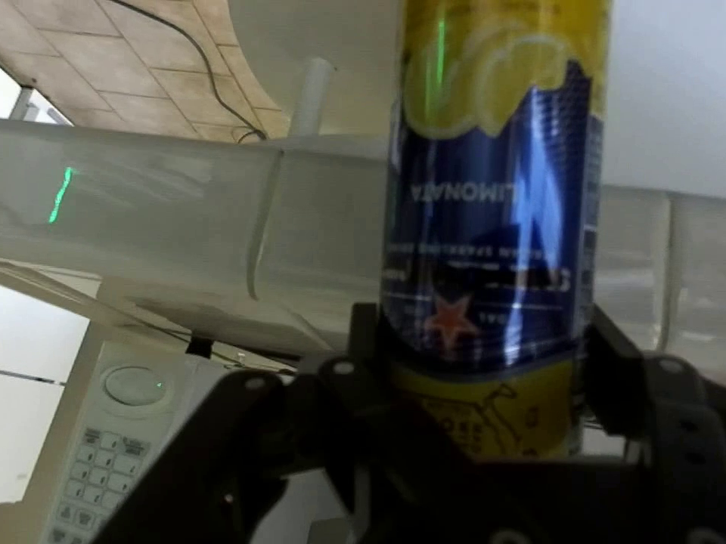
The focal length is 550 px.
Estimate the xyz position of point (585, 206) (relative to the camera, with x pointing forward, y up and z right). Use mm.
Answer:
(132, 16, 53)

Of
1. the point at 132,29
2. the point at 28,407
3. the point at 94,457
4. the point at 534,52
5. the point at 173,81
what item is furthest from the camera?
the point at 28,407

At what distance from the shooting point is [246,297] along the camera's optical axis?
23.4 centimetres

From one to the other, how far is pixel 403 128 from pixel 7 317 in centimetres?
256.4

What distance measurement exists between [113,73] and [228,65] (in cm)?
52.2

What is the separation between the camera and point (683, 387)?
115 millimetres

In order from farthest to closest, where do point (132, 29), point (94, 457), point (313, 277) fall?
1. point (132, 29)
2. point (94, 457)
3. point (313, 277)

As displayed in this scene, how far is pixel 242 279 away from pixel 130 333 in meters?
0.248

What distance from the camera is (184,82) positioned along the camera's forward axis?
6.619 feet

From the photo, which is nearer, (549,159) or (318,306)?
(549,159)

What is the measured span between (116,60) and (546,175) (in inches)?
85.98

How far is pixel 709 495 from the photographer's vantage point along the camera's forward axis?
0.251 feet

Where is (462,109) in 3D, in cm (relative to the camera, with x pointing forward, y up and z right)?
(12.6, 3.7, 2.3)

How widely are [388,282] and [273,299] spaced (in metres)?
0.098

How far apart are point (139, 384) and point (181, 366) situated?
1.35 inches

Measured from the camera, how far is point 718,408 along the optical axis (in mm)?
116

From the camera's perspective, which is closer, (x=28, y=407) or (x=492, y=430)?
(x=492, y=430)

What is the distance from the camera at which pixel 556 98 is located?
4.93 inches

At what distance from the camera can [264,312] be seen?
0.878ft

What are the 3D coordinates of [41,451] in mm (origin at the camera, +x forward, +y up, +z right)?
(2516, -810, -1446)

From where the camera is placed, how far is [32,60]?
6.876 ft

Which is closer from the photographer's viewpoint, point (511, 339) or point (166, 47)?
point (511, 339)

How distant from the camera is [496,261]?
5.00 inches
